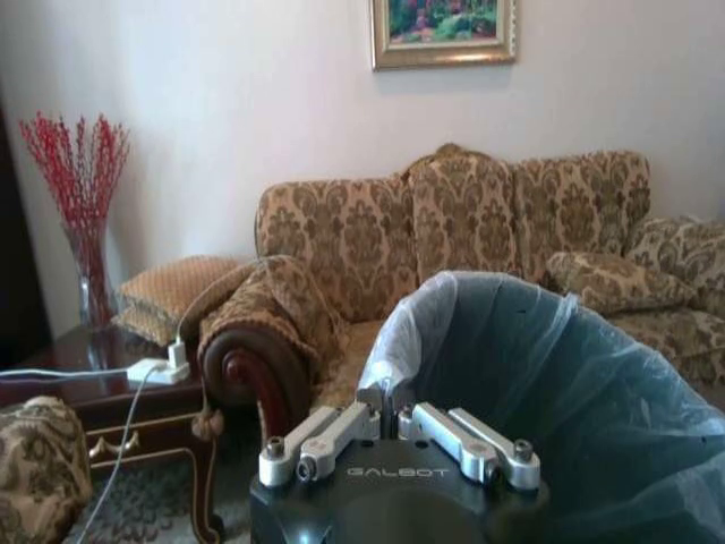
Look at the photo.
### Find how much deeper pixel (164, 60) is than pixel (261, 354) in this image. Give it in m. Number only.
0.67

### How much more distant than pixel (116, 487) is pixel (640, 218), in m? Number only.
0.32

### What's the straight distance from pixel (640, 218) over to pixel (86, 58), in m? Number only.
2.87

### Pixel (617, 384) or pixel (607, 120), farther from camera?
pixel (607, 120)

### Compute the depth of pixel (86, 58) in camera coordinates. Give it in m. Number only.
1.79

### Estimate the distance that separates pixel (261, 354) and pixel (607, 120). Give it in m. Number only.
2.22

